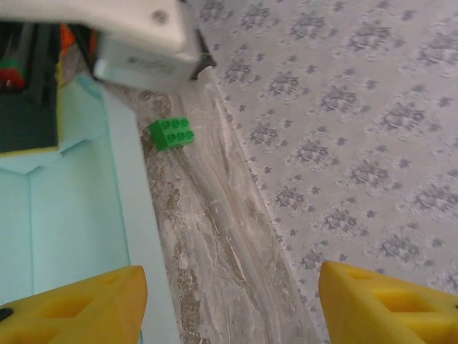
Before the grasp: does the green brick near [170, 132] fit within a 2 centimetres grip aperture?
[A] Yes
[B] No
[B]
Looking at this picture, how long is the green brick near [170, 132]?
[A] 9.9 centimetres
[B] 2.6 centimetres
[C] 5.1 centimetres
[C]
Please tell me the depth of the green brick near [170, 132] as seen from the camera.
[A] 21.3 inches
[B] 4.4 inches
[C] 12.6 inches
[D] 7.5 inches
[C]
